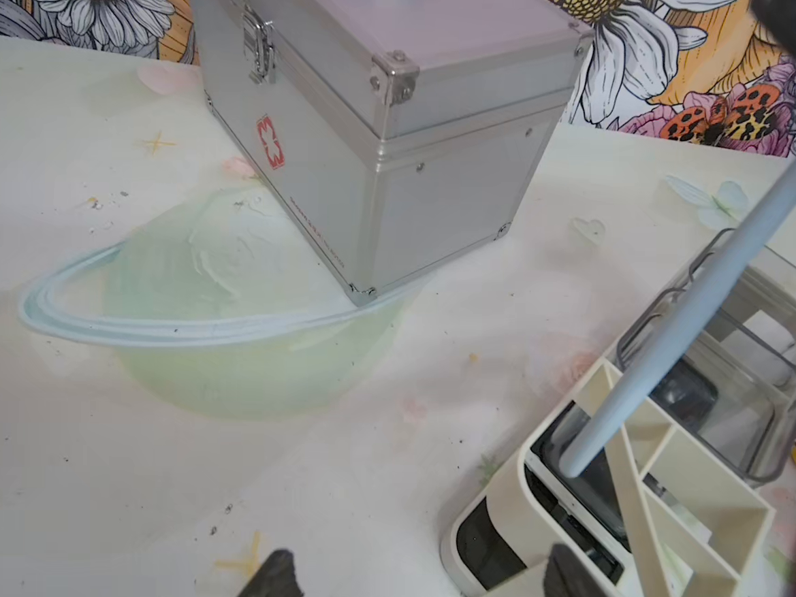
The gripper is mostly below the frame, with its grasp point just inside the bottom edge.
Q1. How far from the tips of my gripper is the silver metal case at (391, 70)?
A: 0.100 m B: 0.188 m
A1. B

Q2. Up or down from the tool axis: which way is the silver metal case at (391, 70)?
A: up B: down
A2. A

